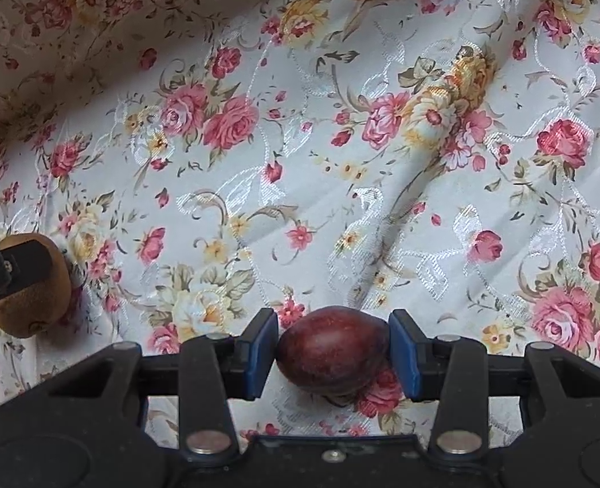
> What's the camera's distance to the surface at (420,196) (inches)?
6.8
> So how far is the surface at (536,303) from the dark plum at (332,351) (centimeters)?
9.1
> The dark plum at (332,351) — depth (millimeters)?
124
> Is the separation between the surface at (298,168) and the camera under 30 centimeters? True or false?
True.
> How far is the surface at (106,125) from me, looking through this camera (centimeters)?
21.6
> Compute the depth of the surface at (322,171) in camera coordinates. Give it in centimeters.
18.2
